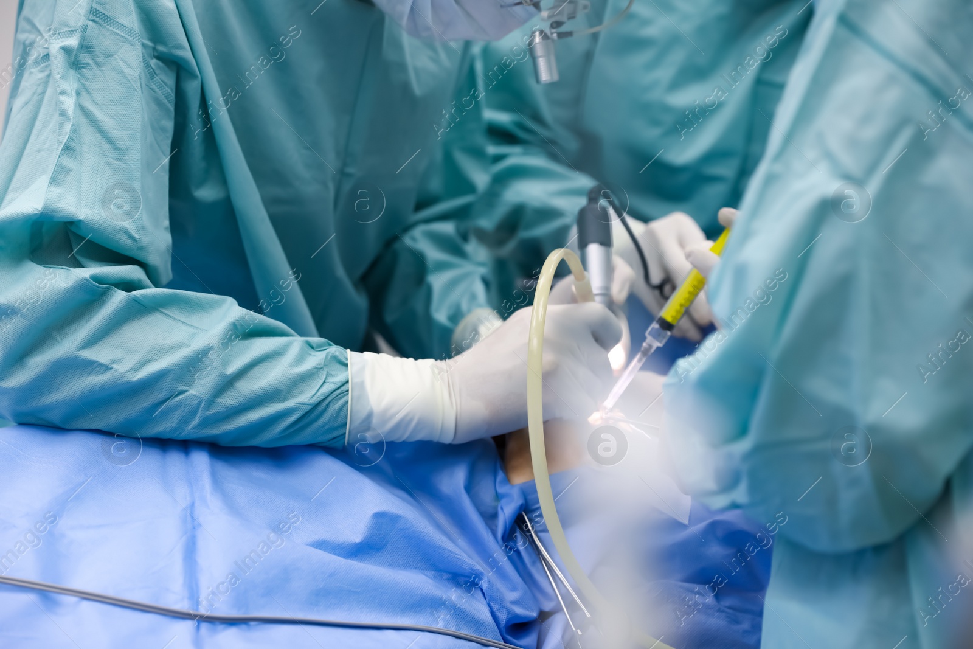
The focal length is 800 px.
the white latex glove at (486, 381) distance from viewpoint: 56.7 cm
